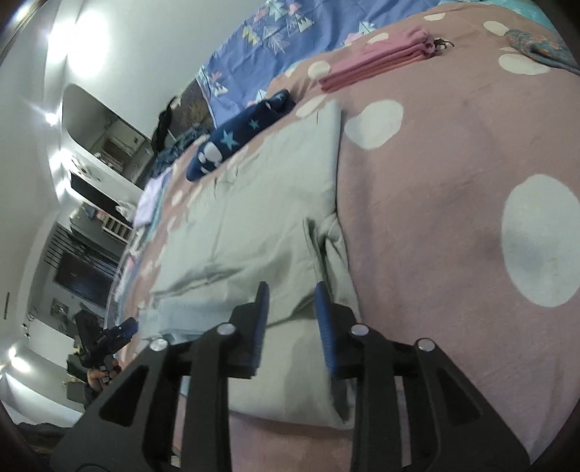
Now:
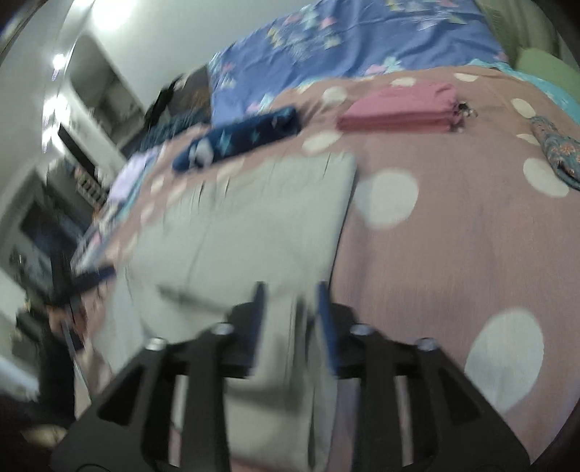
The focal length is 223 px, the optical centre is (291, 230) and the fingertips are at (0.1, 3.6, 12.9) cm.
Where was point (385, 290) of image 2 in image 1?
[389, 194]
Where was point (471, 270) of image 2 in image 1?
[471, 153]
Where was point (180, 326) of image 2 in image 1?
[208, 301]
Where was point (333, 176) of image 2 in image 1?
[324, 123]
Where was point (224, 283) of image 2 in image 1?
[243, 246]
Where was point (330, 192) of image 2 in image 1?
[323, 136]
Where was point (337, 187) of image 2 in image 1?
[328, 129]
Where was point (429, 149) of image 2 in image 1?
[407, 76]
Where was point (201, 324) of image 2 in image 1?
[226, 291]
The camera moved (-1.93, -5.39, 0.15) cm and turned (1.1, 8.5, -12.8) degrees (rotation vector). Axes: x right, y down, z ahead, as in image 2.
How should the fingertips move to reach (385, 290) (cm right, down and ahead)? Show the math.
Same point in image 1: (389, 194)
Lens distortion: too large to triangulate
Estimated depth ≈ 15.4 cm
Right of the camera ≈ 7.1 cm
Down from the camera ≈ 4.5 cm
From the fingertips = (right, down, depth) − fingertips = (7.1, 4.5, 15.4) − (0.1, 3.6, 12.9) = (7.0, 0.9, 2.5) cm
Between the fingers? no
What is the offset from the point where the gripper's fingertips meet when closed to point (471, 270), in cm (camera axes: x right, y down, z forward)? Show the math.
Same point in image 1: (471, 153)
Lens distortion: too large to triangulate
Estimated depth ≈ 12.3 cm
Right of the camera ≈ 13.4 cm
Down from the camera ≈ 3.0 cm
From the fingertips = (right, down, depth) − fingertips = (13.4, 3.0, 12.3) − (0.1, 3.6, 12.9) = (13.3, -0.6, -0.6) cm
Between the fingers? no
